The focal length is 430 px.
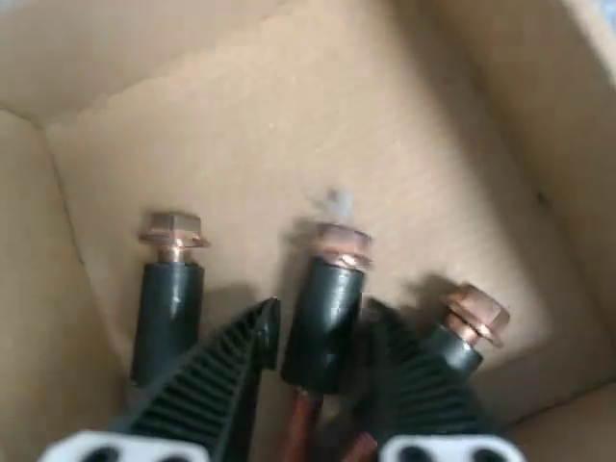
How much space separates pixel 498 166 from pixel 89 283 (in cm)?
13.8

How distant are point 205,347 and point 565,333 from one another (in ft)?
0.334

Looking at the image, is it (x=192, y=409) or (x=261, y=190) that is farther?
(x=261, y=190)

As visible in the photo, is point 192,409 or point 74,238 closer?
point 192,409

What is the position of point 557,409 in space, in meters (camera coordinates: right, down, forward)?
(0.066, 0.050, 0.121)

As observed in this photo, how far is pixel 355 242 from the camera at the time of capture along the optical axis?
12.2 cm

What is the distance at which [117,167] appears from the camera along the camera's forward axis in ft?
0.496

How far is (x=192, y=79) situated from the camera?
0.152 m

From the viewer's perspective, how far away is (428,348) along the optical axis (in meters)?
0.102

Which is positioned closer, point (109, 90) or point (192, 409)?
point (192, 409)

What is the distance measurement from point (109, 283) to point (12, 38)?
0.251 feet

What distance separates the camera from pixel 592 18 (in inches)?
3.55

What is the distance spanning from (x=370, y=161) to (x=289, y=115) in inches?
1.25

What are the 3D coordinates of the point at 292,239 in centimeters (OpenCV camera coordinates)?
(-0.9, 0.2, 14.1)

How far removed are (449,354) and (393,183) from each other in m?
0.056

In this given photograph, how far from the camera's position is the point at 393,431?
0.080 m

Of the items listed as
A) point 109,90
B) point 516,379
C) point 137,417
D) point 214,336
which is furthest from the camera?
point 109,90

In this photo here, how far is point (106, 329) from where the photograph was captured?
0.470 feet

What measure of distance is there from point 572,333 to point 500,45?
0.084 m

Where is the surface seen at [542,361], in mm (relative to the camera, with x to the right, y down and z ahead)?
(65, 38, 127)

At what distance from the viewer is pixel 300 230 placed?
0.464 feet

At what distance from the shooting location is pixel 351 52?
14.7 centimetres

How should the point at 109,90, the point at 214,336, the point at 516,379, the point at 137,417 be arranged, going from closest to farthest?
1. the point at 137,417
2. the point at 214,336
3. the point at 516,379
4. the point at 109,90
